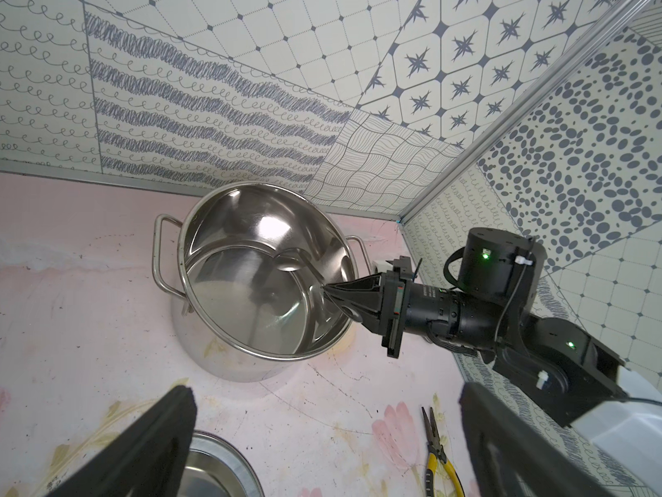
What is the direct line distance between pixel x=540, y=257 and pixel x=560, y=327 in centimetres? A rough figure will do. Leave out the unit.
8

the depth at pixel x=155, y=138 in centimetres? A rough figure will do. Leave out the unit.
49

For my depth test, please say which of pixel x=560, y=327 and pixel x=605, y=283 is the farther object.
pixel x=605, y=283

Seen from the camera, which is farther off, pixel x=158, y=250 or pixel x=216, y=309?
pixel x=216, y=309

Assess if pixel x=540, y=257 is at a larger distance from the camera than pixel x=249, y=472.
nope

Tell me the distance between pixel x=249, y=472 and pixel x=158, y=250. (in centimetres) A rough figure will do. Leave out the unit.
32

